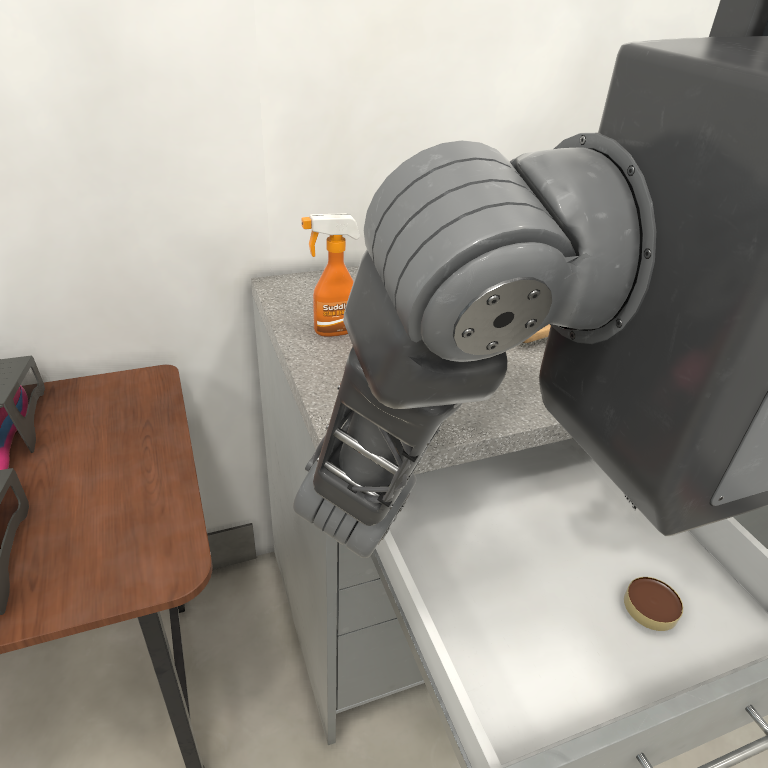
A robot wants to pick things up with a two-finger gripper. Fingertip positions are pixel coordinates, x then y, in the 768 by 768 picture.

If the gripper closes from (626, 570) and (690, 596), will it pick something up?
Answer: No

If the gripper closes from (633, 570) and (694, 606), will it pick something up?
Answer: No

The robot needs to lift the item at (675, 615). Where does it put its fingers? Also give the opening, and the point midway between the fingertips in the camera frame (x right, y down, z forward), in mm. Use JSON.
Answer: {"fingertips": [[621, 588], [684, 624]], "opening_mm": 90, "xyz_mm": [381, 315, 864]}

